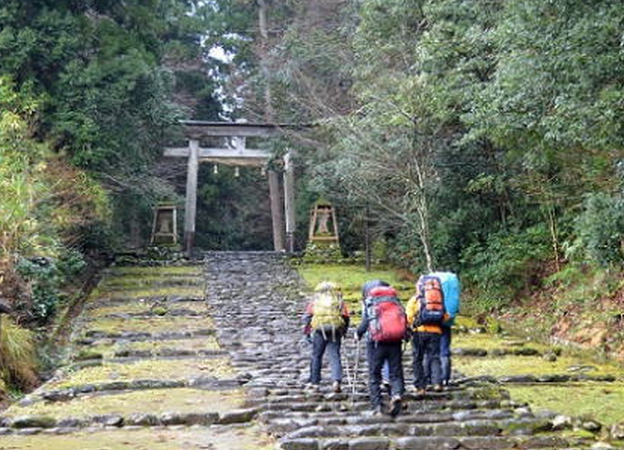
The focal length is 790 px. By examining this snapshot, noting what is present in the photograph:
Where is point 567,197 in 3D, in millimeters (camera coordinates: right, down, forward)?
(4651, -495, 14260)

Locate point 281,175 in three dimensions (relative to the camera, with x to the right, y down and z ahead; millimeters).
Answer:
(-1078, -1747, 28120)

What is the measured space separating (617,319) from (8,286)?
373 inches

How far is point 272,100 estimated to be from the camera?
24633 millimetres

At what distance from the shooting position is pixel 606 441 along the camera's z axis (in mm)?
7579

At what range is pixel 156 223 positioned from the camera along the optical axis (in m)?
25.5

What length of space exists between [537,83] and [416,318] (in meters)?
3.07

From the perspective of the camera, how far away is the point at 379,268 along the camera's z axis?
2217 cm

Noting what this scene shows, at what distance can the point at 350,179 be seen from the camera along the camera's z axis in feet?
58.3

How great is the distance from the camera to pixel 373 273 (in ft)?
69.8

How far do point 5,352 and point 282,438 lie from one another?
5100 mm

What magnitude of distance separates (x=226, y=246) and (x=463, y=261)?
16191 mm

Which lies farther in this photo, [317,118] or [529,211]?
[317,118]

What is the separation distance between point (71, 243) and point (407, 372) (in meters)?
10.3

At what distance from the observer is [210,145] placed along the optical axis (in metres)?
30.1

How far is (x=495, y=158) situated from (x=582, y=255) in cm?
545

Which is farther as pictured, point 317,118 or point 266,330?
point 317,118

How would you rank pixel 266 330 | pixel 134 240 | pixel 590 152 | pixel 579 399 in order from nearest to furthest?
pixel 579 399
pixel 590 152
pixel 266 330
pixel 134 240

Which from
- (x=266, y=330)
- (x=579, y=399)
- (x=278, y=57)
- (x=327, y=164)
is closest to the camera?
(x=579, y=399)

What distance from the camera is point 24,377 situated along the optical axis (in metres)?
11.0

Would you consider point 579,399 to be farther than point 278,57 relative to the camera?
No

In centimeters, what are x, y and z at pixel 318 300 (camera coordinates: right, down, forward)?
(8, 88, 927)

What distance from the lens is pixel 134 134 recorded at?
20.3m
